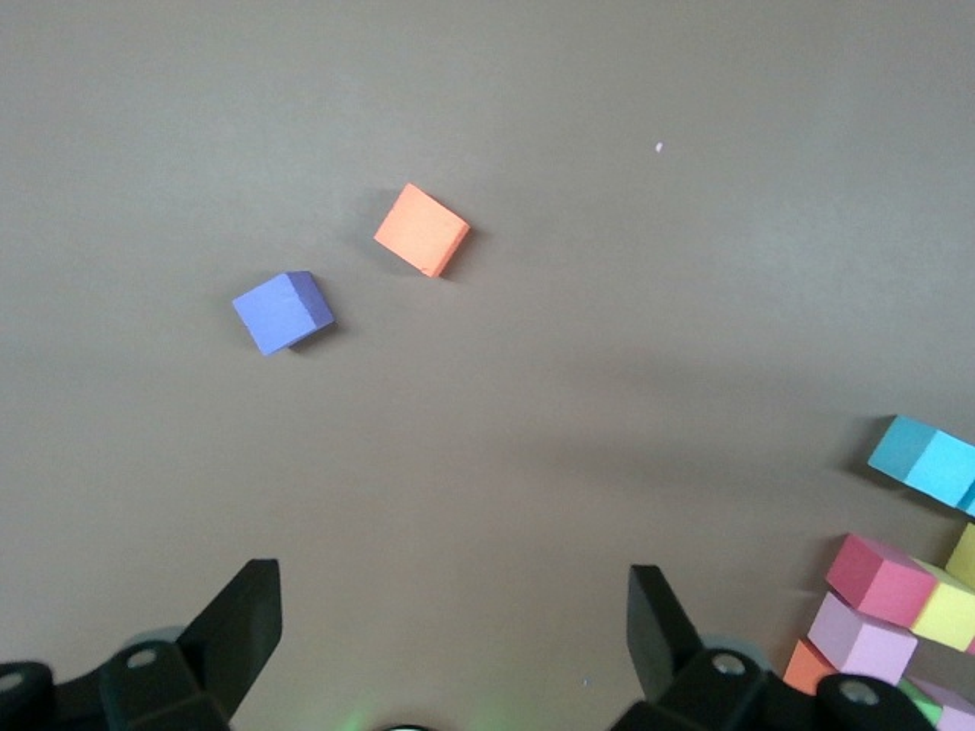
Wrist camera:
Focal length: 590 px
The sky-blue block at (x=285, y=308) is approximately 7.7 centimetres in width.
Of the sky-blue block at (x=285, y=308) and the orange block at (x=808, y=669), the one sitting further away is the orange block.
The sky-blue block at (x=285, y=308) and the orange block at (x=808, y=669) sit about 66.7 centimetres from each other.
